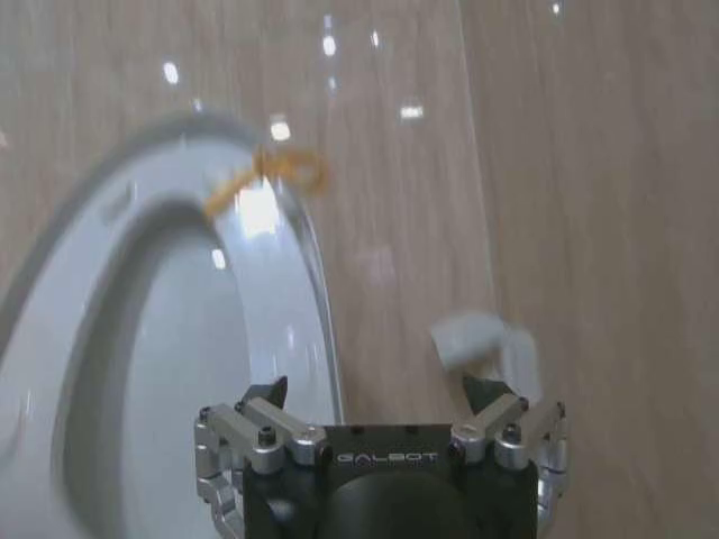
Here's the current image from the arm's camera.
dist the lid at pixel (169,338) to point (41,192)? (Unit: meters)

0.552

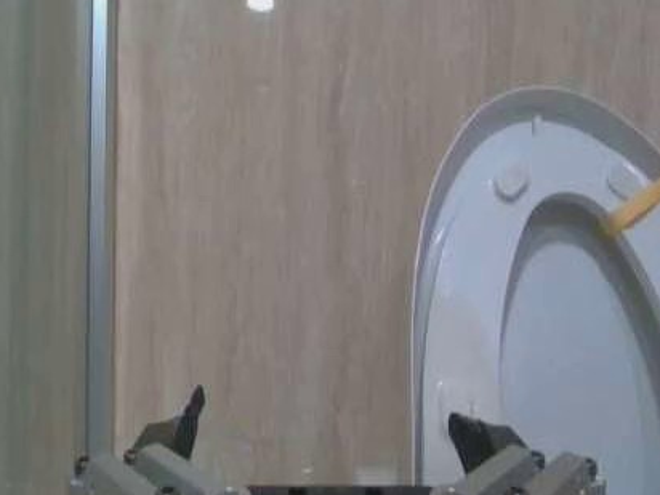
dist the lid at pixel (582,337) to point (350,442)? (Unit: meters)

0.397

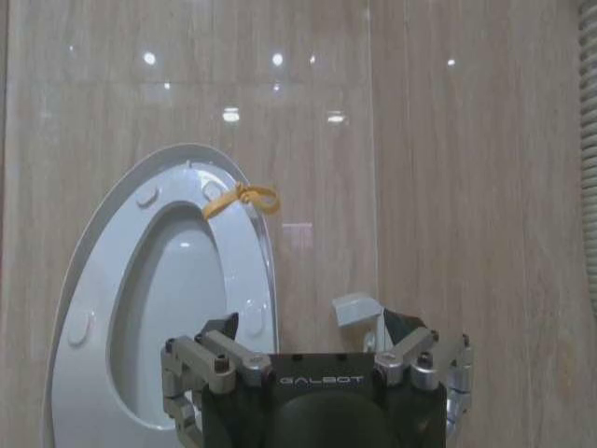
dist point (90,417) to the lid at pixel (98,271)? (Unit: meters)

0.194

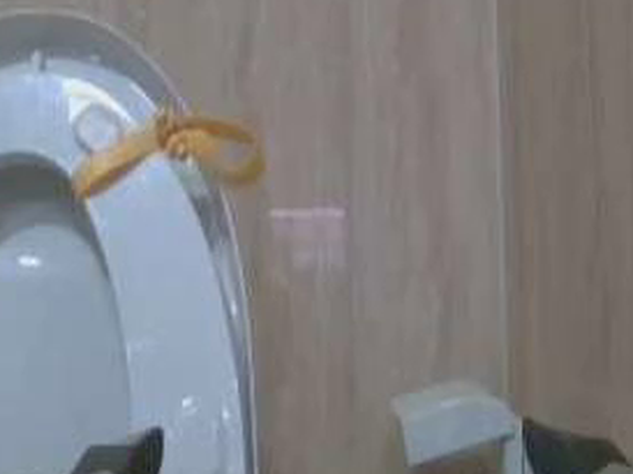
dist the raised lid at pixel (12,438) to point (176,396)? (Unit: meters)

0.152

